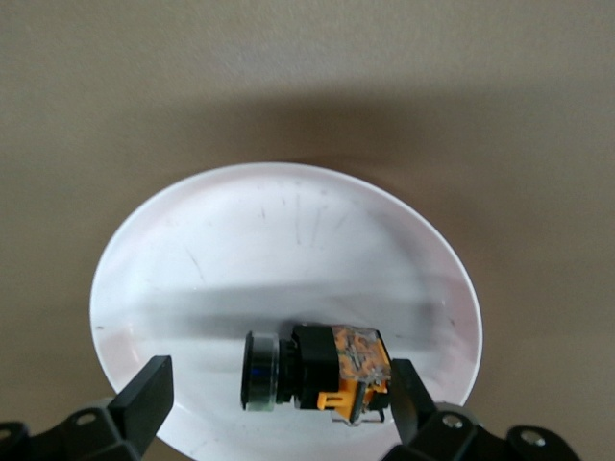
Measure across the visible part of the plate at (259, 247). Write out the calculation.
Physical size ~ 17.8 cm
Opposite edges: (90, 312), (479, 312)
Size in the image = 479 - 90 = 389 px
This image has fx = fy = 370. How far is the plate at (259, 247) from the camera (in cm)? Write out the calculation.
Depth = focal length * physical size / size in the image = 370 * 17.8 / 389 = 16.9 cm
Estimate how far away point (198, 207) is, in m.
0.166
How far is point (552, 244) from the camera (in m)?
0.168
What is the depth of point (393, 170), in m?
0.160
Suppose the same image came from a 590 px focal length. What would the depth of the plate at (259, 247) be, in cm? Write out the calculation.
Depth = focal length * physical size / size in the image = 590 * 17.8 / 389 = 27.0 cm
